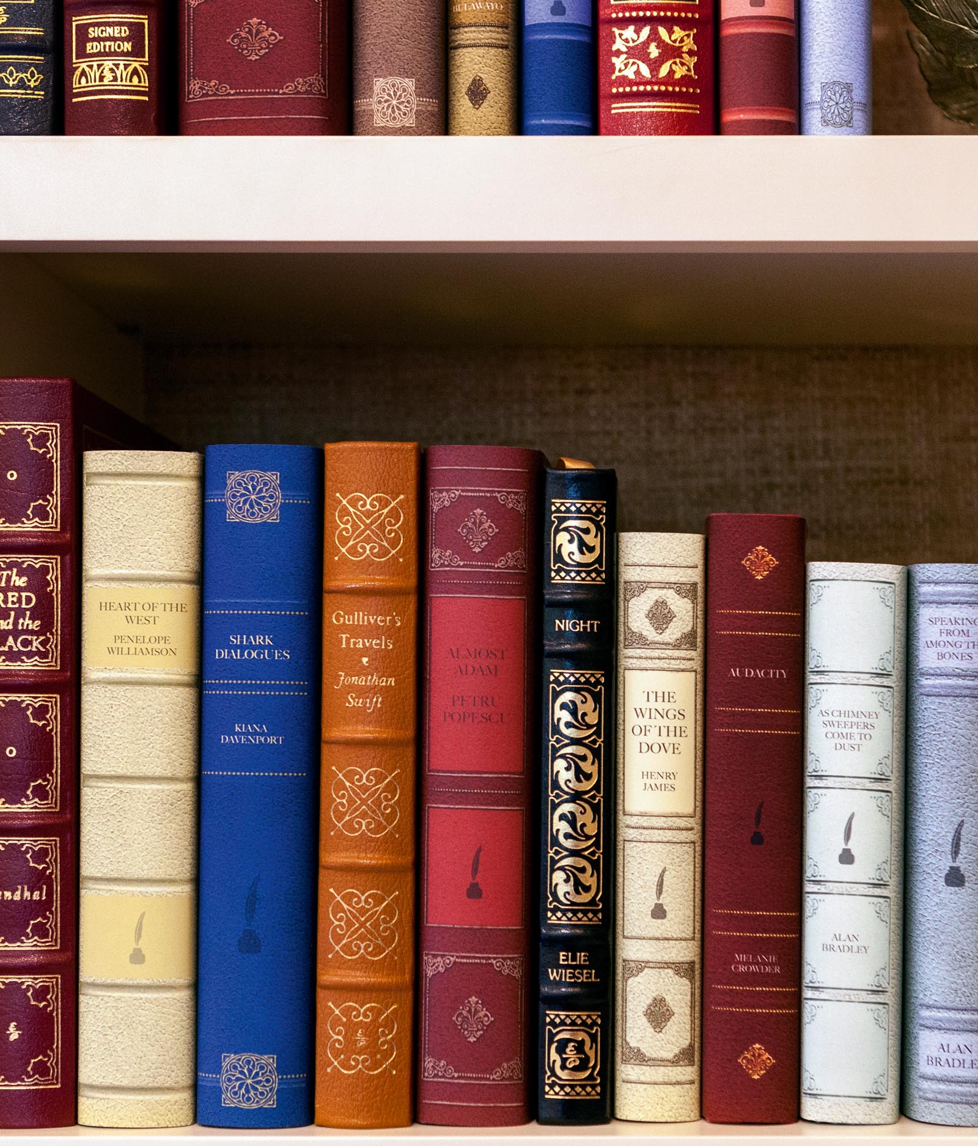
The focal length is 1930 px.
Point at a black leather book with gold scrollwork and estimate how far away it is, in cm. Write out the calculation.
Pixel: (579, 797)
Edge pixels: (574, 1122), (579, 471)
Span in the image = √((579 − 574)² + (1122 − 471)²) = 651 px
Real span ≈ 22.5 cm
Depth = focal length × real span ÷ span in the image = 1930 × 22.5 ÷ 651 = 66.7 cm
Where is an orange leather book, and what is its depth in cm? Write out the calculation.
Pixel: (366, 786)
Edge pixels: (361, 1126), (375, 442)
Span in the image = √((375 − 361)² + (1126 − 442)²) = 684 px
Real span ≈ 23.6 cm
Depth = focal length × real span ÷ span in the image = 1930 × 23.6 ÷ 684 = 66.6 cm
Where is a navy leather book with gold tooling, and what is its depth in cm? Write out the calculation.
Pixel: (257, 785)
Edge pixels: (252, 1124), (266, 446)
Span in the image = √((266 − 252)² + (1124 − 446)²) = 678 px
Real span ≈ 23.5 cm
Depth = focal length × real span ÷ span in the image = 1930 × 23.5 ÷ 678 = 66.9 cm
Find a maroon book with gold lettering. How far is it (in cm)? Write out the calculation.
Pixel: (477, 785)
Edge pixels: (472, 1124), (481, 446)
Span in the image = √((481 − 472)² + (1124 − 446)²) = 678 px
Real span ≈ 23.5 cm
Depth = focal length × real span ÷ span in the image = 1930 × 23.5 ÷ 678 = 66.9 cm
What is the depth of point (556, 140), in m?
0.666
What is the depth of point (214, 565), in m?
0.672
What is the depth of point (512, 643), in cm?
66.8
